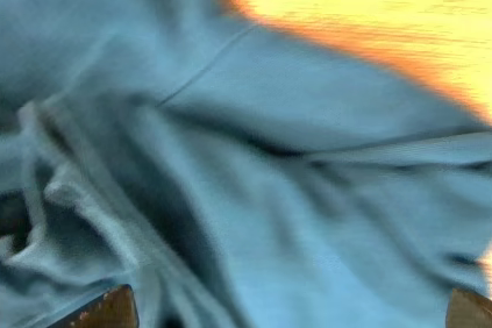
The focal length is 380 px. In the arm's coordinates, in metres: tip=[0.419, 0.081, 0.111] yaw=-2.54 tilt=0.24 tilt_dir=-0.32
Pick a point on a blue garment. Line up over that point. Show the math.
Blue garment: at (180, 156)
Going straight down, the gripper lands at: (331, 183)
Error right in the image ~ -0.079 m
Error up in the image ~ 0.013 m
Image right, in the arm's axes = (cos(yaw), sin(yaw)) = (cos(-2.54), sin(-2.54)) = (-0.824, -0.566)
Image up, in the arm's axes = (-sin(yaw), cos(yaw)) = (0.566, -0.824)
Move = error right * image right + error up * image up = -0.079 * (-0.824, -0.566) + 0.013 * (0.566, -0.824) = (0.072, 0.034) m
Target = tip + move = (0.419, 0.081) + (0.072, 0.034) = (0.491, 0.115) m
Length of the move = sqrt(0.072**2 + 0.034**2) = 0.080 m
Already lined up (within 0.02 m)? 0.080 >= 0.02, so no
